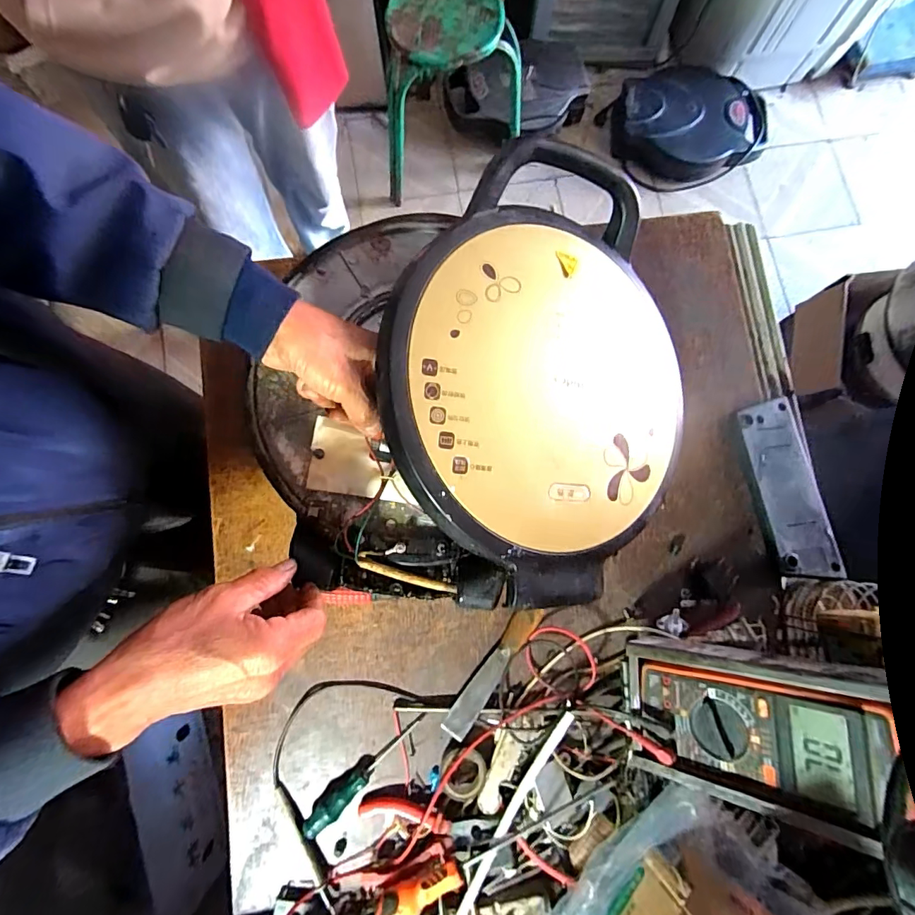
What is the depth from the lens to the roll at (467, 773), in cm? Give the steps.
Opposite edges: (469, 750), (469, 803)
Real size parallel to the image plane ≈ 4.9 cm
Apparent size = 803 − 750 = 53 px
Focal length ≈ 480 px
Distance from the camera = focal length × real size / apparent size = 480 × 4.9 / 53 = 44.4 cm
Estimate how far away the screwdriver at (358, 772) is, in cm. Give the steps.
Opposite edges: (419, 714), (312, 840)
Real size parallel to the image plane ≈ 15.6 cm
Apparent size = √((419 − 312)² + (840 − 714)²) = 165 px
Distance from the camera = focal length × real size / apparent size = 480 × 15.6 / 165 = 45.4 cm
